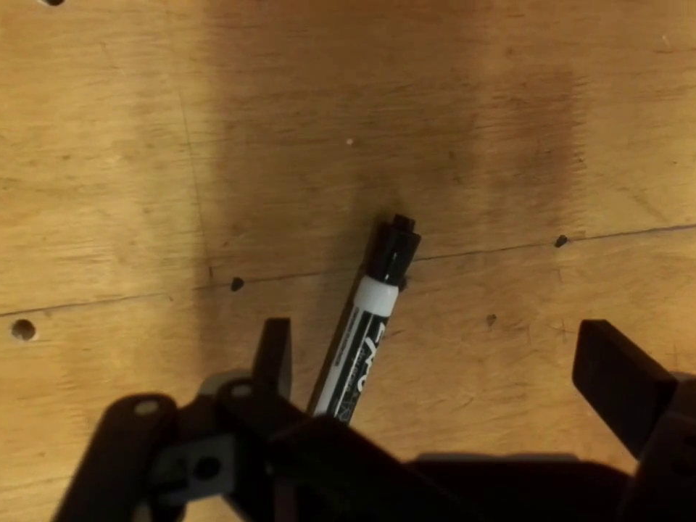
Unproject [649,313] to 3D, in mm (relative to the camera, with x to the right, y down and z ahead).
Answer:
(145, 25, 260)

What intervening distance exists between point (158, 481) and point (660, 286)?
247 millimetres

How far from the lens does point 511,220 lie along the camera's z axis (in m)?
0.239

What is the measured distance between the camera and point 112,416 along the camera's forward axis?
10.3cm

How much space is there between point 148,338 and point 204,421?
0.129 meters

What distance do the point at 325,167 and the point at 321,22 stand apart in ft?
0.186

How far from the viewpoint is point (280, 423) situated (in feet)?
0.328

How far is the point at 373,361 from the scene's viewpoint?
9.03 inches

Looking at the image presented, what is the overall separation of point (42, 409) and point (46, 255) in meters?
0.068

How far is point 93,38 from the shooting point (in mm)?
200

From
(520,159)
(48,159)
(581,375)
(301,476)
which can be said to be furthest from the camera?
(520,159)

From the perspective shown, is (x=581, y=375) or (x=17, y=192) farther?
(x=17, y=192)

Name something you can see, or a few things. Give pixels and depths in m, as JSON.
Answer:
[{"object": "marker", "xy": [367, 322], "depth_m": 0.221}]

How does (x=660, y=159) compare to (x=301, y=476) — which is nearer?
(x=301, y=476)

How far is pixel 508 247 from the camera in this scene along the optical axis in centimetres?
24.2

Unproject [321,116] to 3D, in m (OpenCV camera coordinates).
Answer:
(-0.011, -0.059, 0.218)

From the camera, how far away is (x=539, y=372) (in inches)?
10.14

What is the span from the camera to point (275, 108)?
0.215 meters
